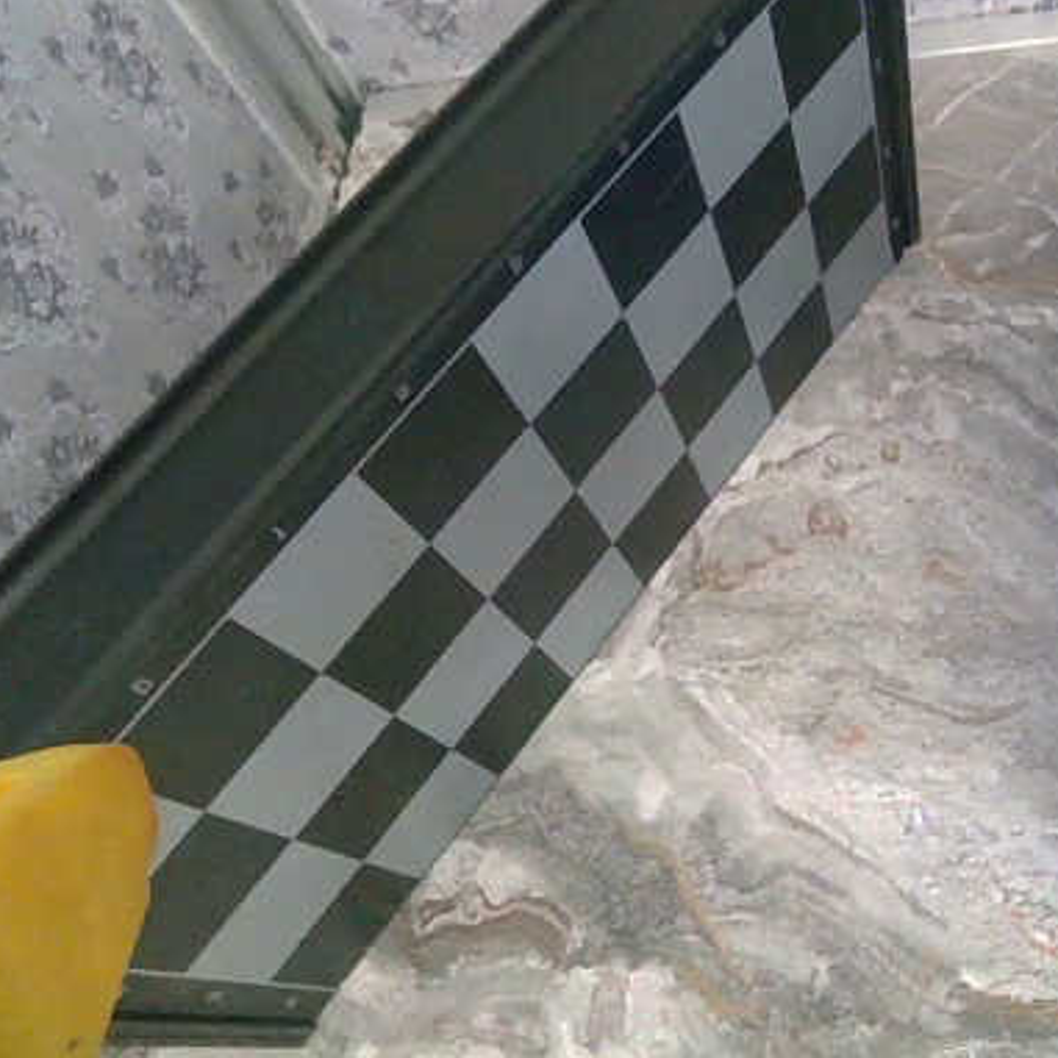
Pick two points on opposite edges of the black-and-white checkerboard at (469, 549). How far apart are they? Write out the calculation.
True size ≈ 32.1 cm
Edge pixels: (139, 979), (866, 35)
Size in the image = √((866 - 139)² + (979 - 35)²) = 1191 px
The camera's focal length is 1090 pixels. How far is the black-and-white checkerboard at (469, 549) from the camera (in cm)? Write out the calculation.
Distance = focal length · true size / size in the image = 1090 · 32.1 / 1191 = 29.4 cm
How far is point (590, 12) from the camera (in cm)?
27.9
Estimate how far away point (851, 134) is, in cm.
35.3
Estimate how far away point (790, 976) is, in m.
0.31
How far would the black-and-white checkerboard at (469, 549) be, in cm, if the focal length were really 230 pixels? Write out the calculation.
Distance = focal length · true size / size in the image = 230 · 32.1 / 1191 = 6.2 cm
